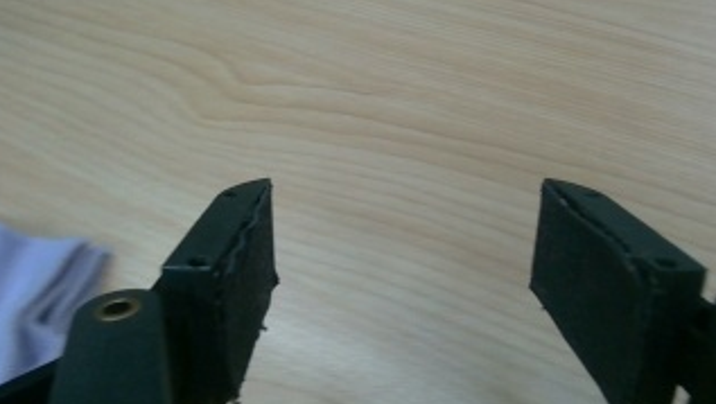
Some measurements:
Between the point at (649, 86) and the point at (188, 48), the greater distance from the camera belongs to the point at (188, 48).
Between the point at (464, 290) and the point at (656, 317), the greater distance from the camera belongs to the point at (464, 290).
Between the point at (486, 213) and the point at (563, 208), the greater distance from the camera belongs to the point at (486, 213).
Measured from the camera, the point at (493, 317) is 6 in away.
The vector from the point at (656, 317) to the point at (493, 317) has a length of 3 in.
From the point at (649, 86) to the point at (464, 290) it is 5 in.
The real-world distance between the point at (563, 208) and the point at (188, 48) is approximately 8 in.
